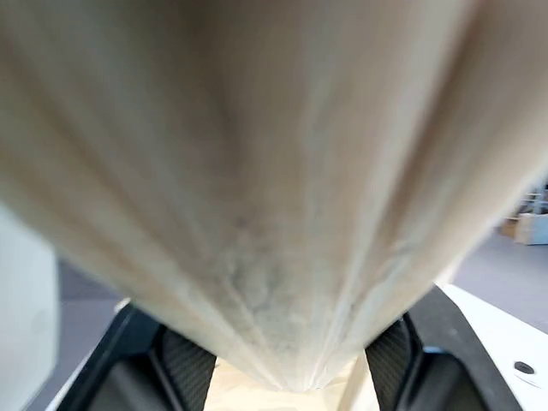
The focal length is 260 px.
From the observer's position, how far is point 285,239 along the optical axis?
7.4 centimetres

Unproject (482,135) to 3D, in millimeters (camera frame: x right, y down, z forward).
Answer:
(52, -22, 68)

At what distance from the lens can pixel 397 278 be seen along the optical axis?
0.260ft

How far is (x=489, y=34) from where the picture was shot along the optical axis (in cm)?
6.4

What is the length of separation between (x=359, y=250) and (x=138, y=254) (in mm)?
63

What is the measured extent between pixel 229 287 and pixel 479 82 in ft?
0.289

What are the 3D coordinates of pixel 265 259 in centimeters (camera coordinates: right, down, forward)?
(-0.6, 1.3, 7.6)

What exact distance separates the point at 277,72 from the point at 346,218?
4.1 centimetres

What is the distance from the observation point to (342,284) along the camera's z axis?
3.15 inches

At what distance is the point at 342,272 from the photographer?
3.07 inches

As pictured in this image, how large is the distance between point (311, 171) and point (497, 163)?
50 mm

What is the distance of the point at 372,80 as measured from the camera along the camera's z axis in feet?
0.214

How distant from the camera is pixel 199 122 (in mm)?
68

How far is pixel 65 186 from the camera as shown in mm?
72

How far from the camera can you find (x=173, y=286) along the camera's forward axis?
0.079 m

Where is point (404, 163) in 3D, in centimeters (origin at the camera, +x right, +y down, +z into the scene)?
(3.3, -1.5, 7.1)

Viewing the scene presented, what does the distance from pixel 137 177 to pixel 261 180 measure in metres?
0.034

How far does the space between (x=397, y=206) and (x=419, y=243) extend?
0.013 metres
